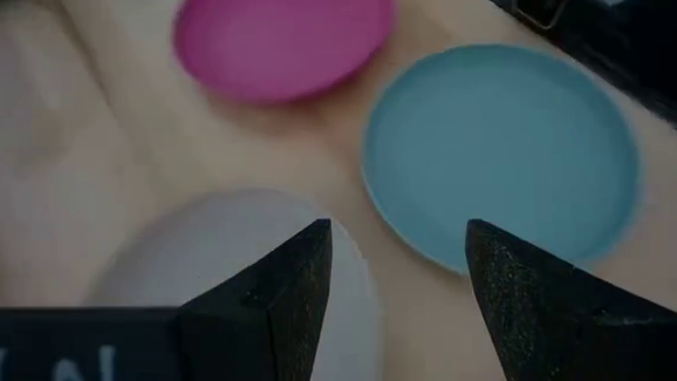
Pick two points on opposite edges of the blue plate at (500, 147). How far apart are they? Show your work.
True size: about 19.5 cm
Edges: (362, 167), (635, 147)
Size in the image = sqrt((635 - 362)^2 + (167 - 147)^2) = 274 px
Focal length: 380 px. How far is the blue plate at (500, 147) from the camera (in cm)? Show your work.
Depth = focal length * true size / size in the image = 380 * 19.5 / 274 = 27.0 cm
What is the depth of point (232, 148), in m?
0.302
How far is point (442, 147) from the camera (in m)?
0.287
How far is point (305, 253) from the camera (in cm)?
8.1
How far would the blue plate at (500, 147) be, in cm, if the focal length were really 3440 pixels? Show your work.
Depth = focal length * true size / size in the image = 3440 * 19.5 / 274 = 244.8 cm
